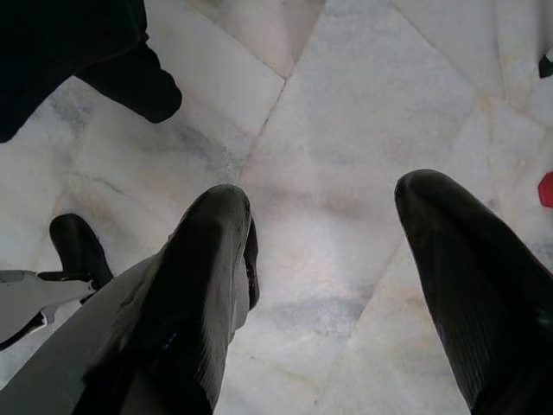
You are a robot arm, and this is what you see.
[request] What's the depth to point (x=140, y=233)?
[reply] 60.8 centimeters
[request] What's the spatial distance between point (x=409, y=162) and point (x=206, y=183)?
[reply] 35.9 centimeters
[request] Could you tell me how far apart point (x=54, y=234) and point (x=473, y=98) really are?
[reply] 77.2 centimeters
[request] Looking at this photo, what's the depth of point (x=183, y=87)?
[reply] 58.5 centimeters
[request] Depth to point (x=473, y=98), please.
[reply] 62.3 centimeters
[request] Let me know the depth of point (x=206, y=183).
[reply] 60.4 centimeters
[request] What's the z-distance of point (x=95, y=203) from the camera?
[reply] 60.0 centimeters
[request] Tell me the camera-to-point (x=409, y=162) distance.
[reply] 62.1 centimeters
